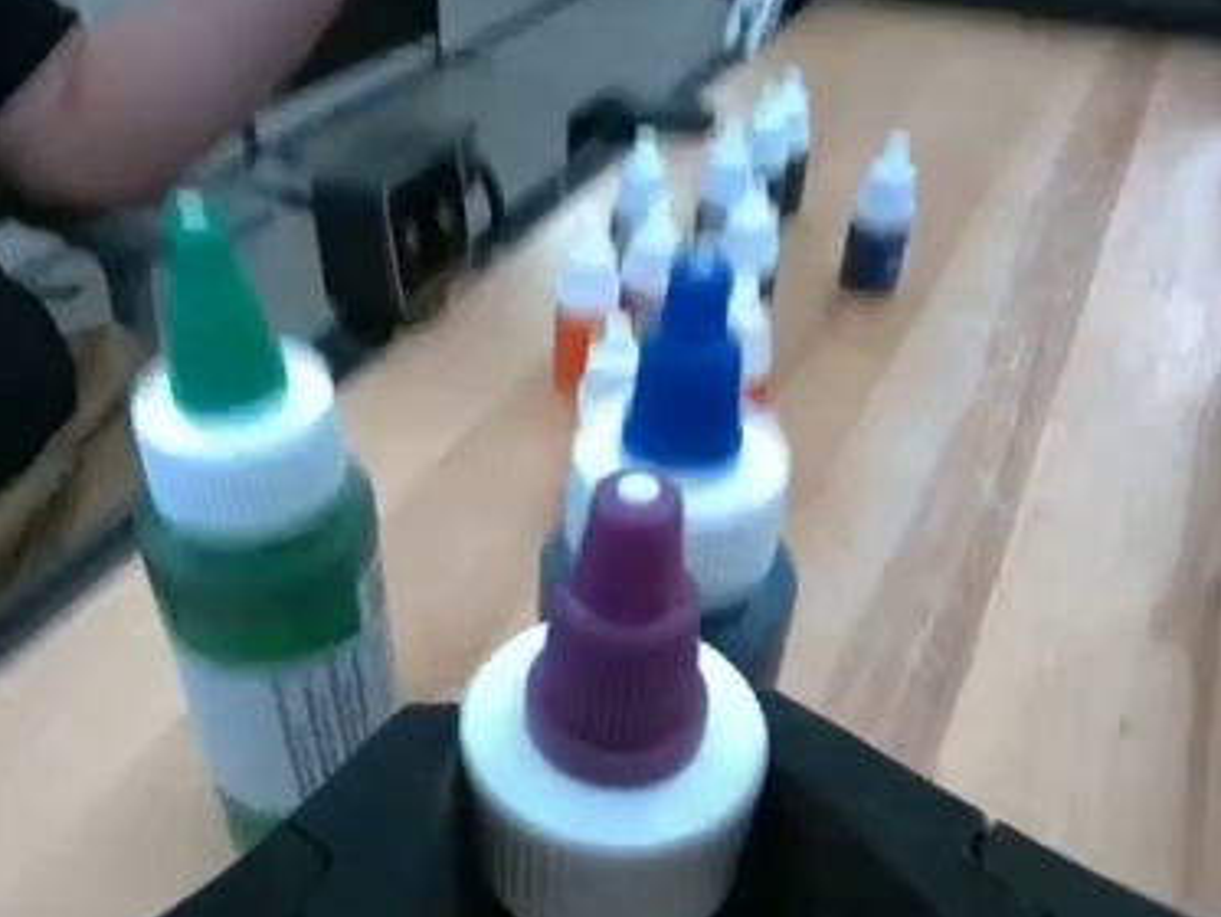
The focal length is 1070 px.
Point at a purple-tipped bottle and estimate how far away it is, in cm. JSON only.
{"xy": [610, 741], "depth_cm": 8.3}
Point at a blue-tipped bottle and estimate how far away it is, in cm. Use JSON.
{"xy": [685, 447], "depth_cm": 12.6}
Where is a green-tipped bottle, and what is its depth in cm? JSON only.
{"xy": [250, 515], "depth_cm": 14.1}
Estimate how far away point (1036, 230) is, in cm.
38.6
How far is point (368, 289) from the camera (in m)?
0.323
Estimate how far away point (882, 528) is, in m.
0.265
